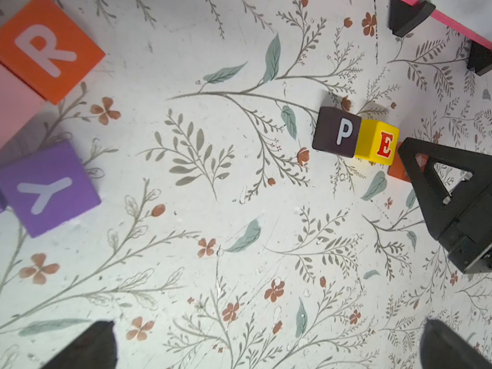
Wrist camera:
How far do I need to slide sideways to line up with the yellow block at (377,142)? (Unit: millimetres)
77 millimetres right
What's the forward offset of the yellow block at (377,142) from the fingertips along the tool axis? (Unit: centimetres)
15.7 centimetres
